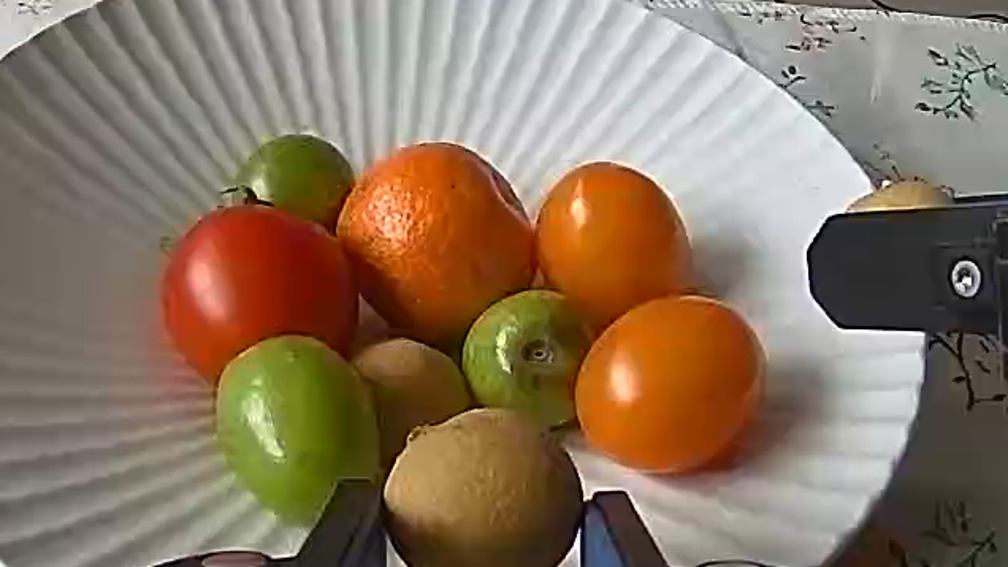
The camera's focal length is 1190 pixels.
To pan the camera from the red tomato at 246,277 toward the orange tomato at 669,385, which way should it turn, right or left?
right
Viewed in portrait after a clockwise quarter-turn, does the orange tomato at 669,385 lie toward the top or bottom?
bottom
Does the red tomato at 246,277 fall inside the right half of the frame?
no
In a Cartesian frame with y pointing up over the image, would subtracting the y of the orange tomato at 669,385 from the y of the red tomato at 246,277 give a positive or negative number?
positive
